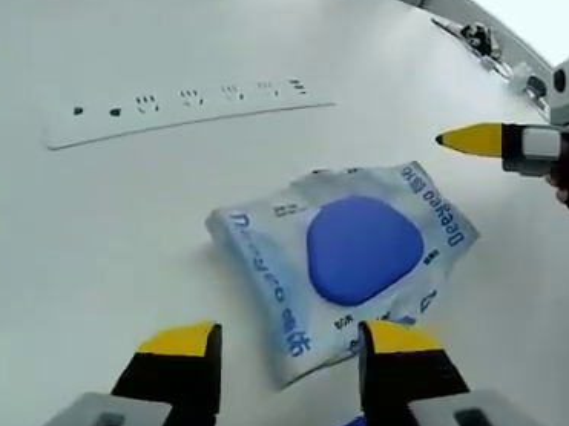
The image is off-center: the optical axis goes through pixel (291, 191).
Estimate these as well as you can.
Q1. Where would the white power strip be in the camera's coordinate system (x right, y down, z forward)? Give x, y, z in cm.
A1. (-17.2, -4.8, 21.4)

Q2. If the camera's axes are x right, y down, z forward, what are the coordinates of the blue disc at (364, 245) relative to the camera, in cm?
A2. (5.2, 4.5, 22.3)

